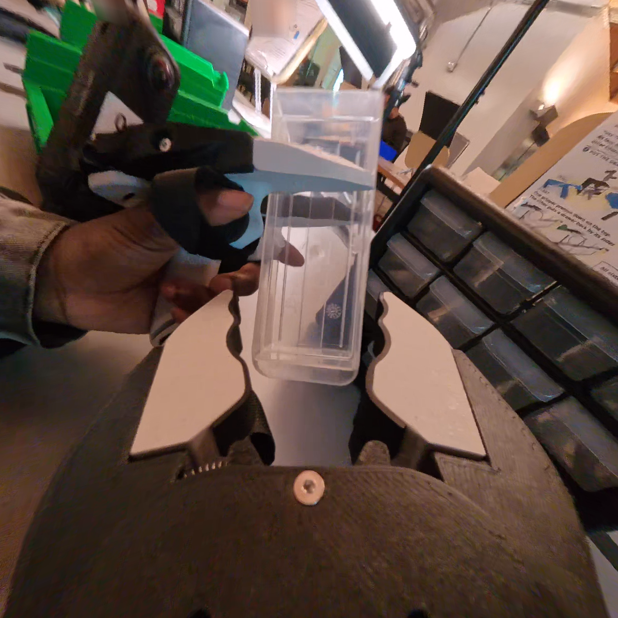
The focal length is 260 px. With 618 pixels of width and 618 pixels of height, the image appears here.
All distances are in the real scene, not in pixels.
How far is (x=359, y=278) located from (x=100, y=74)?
16.8 cm

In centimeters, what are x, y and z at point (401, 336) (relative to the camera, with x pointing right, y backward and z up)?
(3.4, -9.5, -1.0)

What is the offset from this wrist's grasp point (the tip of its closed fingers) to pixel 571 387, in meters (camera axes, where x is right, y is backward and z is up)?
(0.177, -0.030, -0.061)

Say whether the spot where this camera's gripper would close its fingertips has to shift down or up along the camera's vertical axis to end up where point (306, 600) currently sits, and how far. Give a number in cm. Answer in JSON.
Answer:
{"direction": "down", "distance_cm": 5.1}

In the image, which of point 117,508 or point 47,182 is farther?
point 47,182

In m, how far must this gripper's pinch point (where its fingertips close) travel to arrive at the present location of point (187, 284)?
0.068

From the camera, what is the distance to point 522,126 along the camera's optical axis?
12.796 ft

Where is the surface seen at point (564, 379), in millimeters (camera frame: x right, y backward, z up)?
(175, -177, -48)

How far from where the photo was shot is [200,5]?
25.23 inches

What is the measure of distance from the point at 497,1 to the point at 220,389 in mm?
6299

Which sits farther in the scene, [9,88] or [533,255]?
[9,88]

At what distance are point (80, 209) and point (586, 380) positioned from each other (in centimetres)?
32.7

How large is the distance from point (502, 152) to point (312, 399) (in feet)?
18.360

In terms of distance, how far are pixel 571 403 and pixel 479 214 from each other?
5.70 inches

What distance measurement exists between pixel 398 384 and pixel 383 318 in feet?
0.111

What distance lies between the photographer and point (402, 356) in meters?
0.086

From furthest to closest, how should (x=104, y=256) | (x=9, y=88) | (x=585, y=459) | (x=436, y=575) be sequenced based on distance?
(x=9, y=88), (x=585, y=459), (x=104, y=256), (x=436, y=575)

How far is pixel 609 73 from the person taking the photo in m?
3.921

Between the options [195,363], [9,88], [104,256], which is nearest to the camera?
[195,363]

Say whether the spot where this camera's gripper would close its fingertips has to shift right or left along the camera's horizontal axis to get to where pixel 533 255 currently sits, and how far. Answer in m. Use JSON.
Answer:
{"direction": "right", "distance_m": 0.153}

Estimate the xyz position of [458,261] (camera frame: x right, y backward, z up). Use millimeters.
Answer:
(127, -220, 41)

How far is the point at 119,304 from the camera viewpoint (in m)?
0.144

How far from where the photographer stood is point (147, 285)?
150 mm

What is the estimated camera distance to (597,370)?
0.166 m

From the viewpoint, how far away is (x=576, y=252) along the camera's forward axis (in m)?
0.356

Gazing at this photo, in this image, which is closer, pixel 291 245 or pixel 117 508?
pixel 117 508

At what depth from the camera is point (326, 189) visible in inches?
4.81
